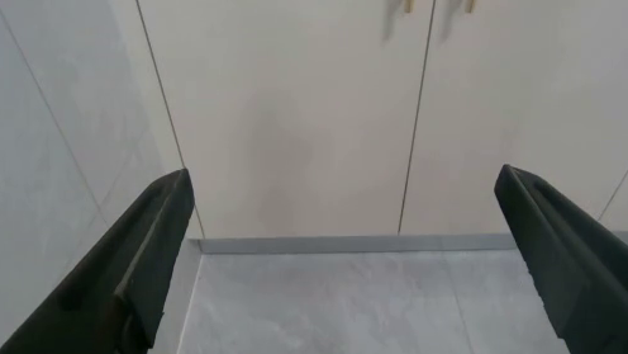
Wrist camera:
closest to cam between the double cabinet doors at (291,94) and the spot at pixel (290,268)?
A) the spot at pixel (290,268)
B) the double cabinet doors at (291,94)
B)
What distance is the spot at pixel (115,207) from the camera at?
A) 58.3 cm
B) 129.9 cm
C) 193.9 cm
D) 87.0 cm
A)
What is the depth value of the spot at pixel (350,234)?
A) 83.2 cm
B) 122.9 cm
A)
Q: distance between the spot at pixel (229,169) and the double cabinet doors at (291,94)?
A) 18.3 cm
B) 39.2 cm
A)
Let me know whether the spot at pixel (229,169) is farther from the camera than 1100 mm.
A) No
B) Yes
A)
